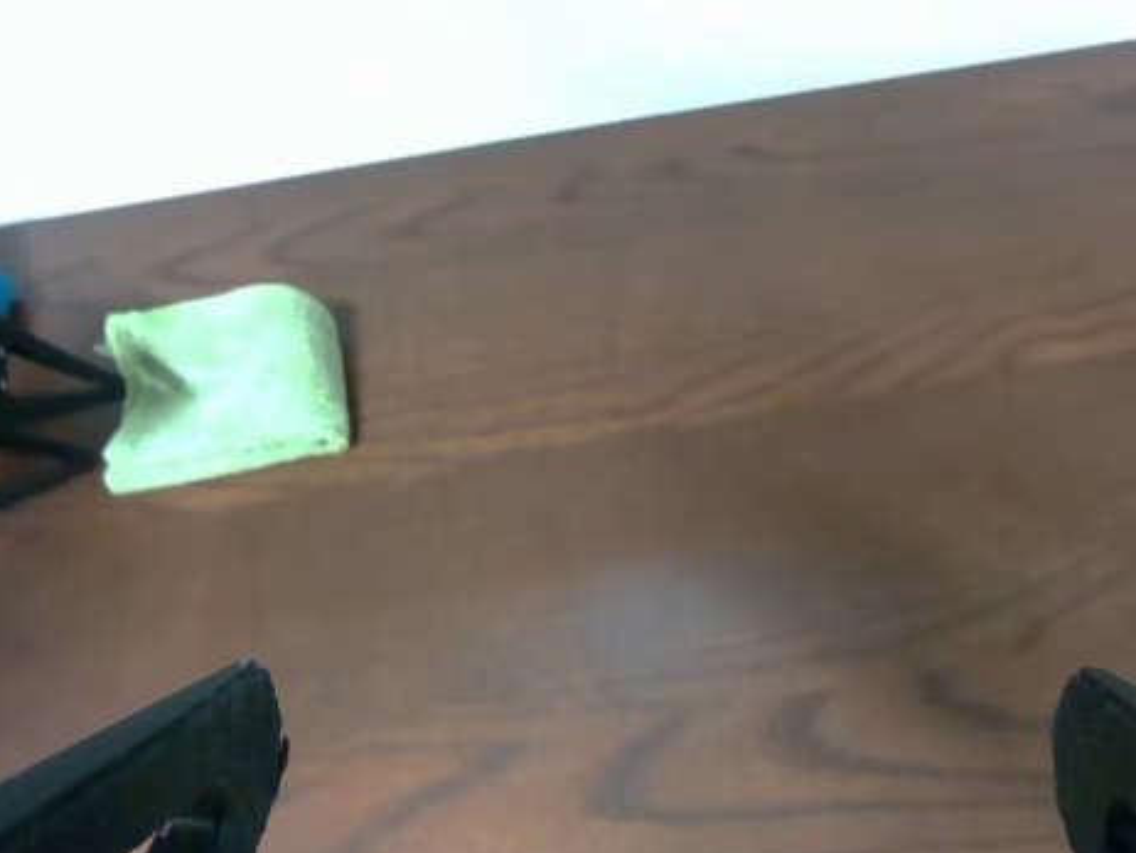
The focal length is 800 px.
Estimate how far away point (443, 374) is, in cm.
55.3
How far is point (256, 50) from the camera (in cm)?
64.4
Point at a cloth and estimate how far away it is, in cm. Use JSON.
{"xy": [229, 357], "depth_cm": 52.2}
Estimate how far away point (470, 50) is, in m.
0.667
